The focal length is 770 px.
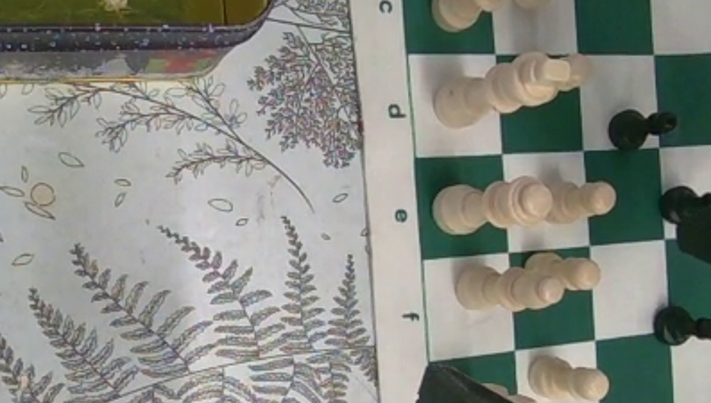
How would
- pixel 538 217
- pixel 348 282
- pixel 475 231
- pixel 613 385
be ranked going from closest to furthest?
pixel 538 217
pixel 348 282
pixel 475 231
pixel 613 385

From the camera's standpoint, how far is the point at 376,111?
28.1 centimetres

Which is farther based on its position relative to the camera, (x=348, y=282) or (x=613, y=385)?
(x=613, y=385)

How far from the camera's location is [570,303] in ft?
1.023

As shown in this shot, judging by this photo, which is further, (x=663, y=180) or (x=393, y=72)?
(x=663, y=180)

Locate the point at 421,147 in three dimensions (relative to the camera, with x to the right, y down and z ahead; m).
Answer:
(0.022, -0.019, 0.288)

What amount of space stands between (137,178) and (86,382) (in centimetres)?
6.8

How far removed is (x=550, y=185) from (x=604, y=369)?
76mm

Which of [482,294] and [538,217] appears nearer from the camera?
[538,217]

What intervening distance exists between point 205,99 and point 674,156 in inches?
7.63

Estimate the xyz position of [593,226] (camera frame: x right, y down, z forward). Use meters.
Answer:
(0.090, 0.011, 0.318)

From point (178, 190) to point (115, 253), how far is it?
0.029 m

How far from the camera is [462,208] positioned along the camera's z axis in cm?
27.7

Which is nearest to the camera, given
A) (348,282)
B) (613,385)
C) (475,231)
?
(348,282)

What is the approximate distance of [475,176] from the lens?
0.974 ft

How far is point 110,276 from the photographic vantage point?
0.238m

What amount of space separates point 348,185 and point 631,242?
12.3 centimetres

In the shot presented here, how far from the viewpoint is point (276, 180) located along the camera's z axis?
0.869 ft

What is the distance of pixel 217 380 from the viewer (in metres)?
0.250

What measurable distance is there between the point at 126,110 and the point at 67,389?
0.092 metres

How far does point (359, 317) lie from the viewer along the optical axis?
0.899 feet

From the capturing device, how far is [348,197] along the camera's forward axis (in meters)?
0.276

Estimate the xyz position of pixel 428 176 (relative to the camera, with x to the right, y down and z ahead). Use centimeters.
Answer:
(2.5, -0.8, 28.9)
